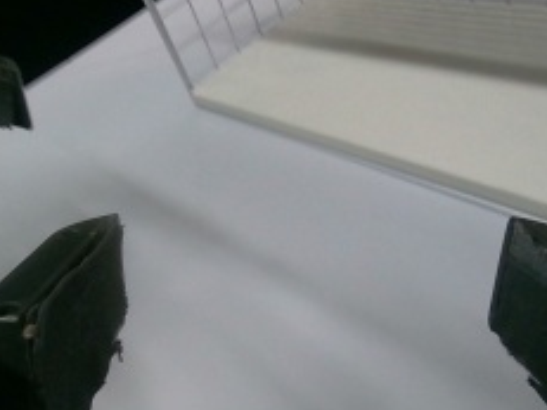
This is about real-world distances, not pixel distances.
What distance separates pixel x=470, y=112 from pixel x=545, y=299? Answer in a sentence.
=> The segment joining pixel x=470, y=112 and pixel x=545, y=299 has a length of 0.221 m.
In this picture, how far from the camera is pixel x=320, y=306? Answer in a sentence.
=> Seen from the camera, pixel x=320, y=306 lies at a depth of 0.233 m.
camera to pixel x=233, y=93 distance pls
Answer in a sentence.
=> Pixel x=233, y=93 is at a depth of 0.362 m.
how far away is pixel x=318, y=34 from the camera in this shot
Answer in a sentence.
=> The distance between the lens and pixel x=318, y=34 is 0.384 m.
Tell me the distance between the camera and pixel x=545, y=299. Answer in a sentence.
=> The camera is separated from pixel x=545, y=299 by 0.074 m.
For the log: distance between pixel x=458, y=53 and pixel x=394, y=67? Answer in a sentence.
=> The distance from pixel x=458, y=53 to pixel x=394, y=67 is 0.038 m.
